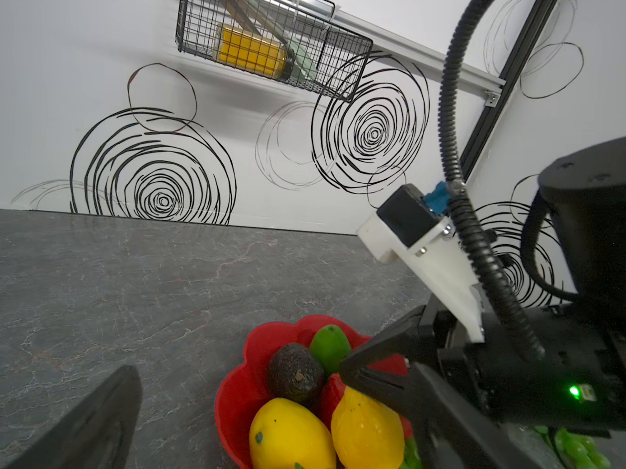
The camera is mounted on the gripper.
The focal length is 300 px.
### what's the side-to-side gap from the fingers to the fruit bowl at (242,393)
Close to 0.028 m to the left.

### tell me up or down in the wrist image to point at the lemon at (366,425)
Down, in the image.

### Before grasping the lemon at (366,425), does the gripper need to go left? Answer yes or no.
No

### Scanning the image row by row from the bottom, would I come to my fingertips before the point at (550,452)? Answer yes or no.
No.

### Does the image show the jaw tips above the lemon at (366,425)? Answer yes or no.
Yes.

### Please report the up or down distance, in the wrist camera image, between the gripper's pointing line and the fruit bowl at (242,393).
Looks like 0.194 m down.

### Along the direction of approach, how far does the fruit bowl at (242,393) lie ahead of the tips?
I'd say 0.124 m.

